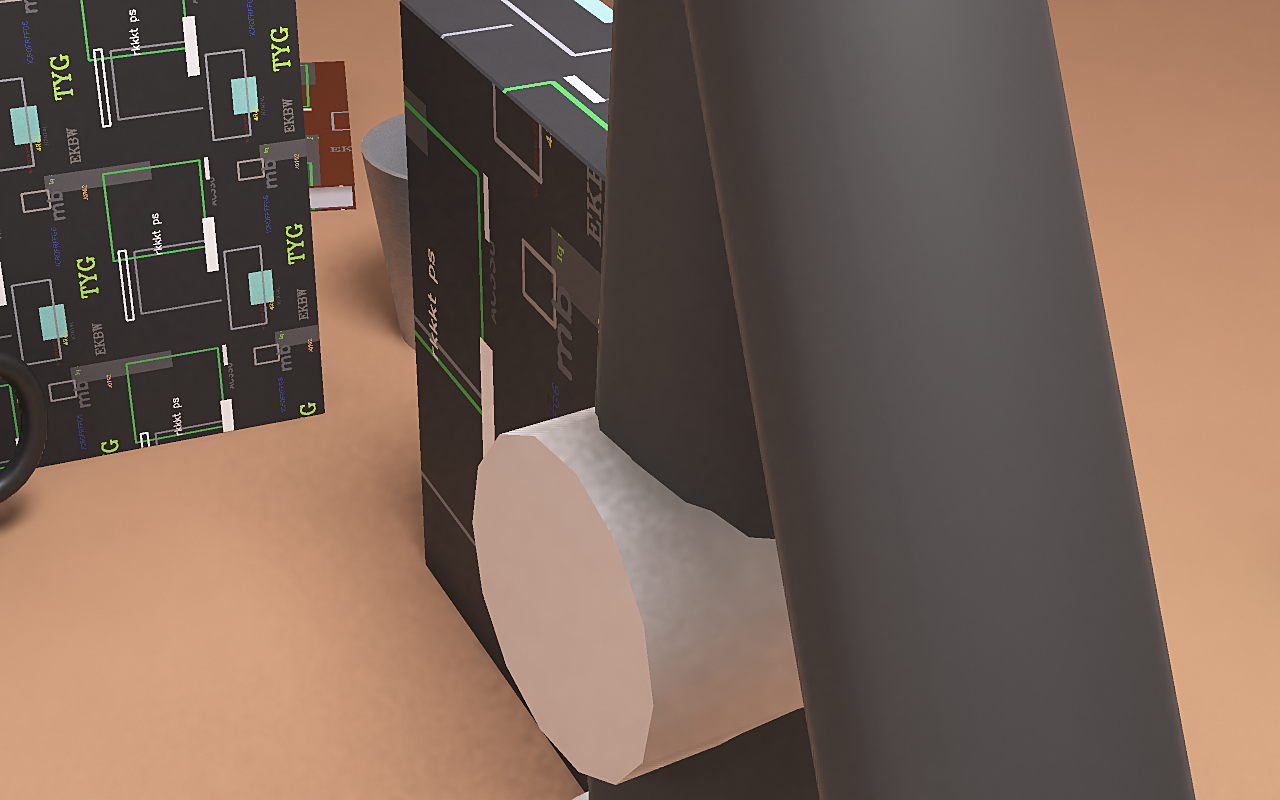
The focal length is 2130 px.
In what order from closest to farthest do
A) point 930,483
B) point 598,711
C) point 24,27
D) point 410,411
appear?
point 930,483, point 598,711, point 24,27, point 410,411

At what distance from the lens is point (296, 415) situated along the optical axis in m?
0.89

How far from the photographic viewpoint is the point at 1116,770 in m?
0.37

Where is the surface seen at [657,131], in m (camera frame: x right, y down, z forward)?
(0.004, -0.057, 0.451)

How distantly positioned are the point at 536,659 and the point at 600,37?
216 mm

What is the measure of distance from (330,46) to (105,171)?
0.48m

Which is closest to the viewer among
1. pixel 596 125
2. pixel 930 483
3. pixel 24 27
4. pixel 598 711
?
pixel 930 483

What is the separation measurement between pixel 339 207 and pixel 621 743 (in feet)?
2.01

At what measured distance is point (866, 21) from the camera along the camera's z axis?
381 millimetres

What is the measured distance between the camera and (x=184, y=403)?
0.87m

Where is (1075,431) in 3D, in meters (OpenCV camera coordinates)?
(0.078, 0.006, 0.381)

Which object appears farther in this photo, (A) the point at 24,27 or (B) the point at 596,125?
(A) the point at 24,27

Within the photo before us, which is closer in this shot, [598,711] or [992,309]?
[992,309]

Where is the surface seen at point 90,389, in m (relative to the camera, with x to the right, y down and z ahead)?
(-0.220, -0.004, 0.850)

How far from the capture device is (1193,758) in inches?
27.90

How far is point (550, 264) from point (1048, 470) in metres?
0.27

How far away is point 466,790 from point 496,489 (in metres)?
0.19

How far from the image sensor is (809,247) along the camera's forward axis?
38.5 cm

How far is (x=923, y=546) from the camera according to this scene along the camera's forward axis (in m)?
0.37

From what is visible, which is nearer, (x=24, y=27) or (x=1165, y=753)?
(x=1165, y=753)

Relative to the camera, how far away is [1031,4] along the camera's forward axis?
15.53 inches

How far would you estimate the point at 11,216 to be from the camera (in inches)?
31.65

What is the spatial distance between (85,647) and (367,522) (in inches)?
4.83
